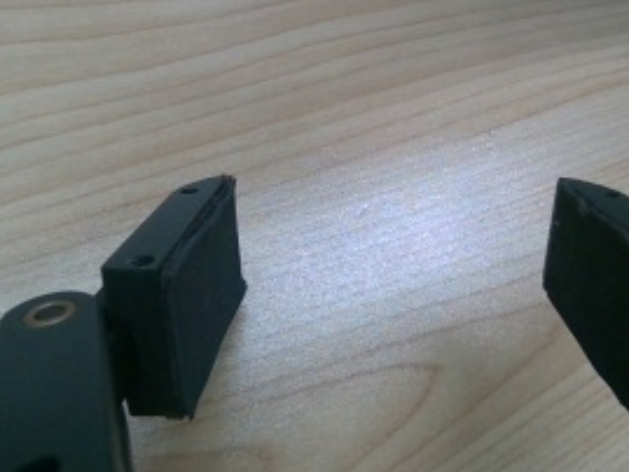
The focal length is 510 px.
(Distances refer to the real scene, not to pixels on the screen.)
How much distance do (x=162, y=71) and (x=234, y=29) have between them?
0.03 metres

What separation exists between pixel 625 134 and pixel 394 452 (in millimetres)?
125

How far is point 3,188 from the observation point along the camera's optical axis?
0.12 m

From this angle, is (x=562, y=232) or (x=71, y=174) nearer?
(x=562, y=232)

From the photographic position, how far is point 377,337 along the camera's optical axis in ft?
0.37

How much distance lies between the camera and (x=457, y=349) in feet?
0.38

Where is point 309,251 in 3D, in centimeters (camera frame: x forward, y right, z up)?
(12.1, -0.1, -0.4)

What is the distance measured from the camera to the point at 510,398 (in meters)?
0.11

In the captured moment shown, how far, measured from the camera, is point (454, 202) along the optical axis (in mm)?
133

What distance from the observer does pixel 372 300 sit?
0.387ft

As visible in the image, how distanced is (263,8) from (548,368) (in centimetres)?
12.9

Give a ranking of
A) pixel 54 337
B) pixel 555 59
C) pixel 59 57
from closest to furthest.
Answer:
pixel 54 337
pixel 59 57
pixel 555 59

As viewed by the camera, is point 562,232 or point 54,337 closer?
point 54,337

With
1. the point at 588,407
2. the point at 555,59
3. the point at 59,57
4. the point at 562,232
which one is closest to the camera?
the point at 562,232

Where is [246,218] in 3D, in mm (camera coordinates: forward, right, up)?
(122, -16, 4)

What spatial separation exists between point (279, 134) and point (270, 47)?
0.03 m

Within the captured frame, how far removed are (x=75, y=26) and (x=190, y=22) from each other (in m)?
0.03

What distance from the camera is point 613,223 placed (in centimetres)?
7.6

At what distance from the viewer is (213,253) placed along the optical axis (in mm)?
86

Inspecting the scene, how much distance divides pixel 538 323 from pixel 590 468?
0.03 meters

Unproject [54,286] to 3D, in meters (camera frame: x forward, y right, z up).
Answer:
(0.110, -0.053, -0.010)

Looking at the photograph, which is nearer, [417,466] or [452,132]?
[417,466]

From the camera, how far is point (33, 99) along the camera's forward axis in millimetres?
128
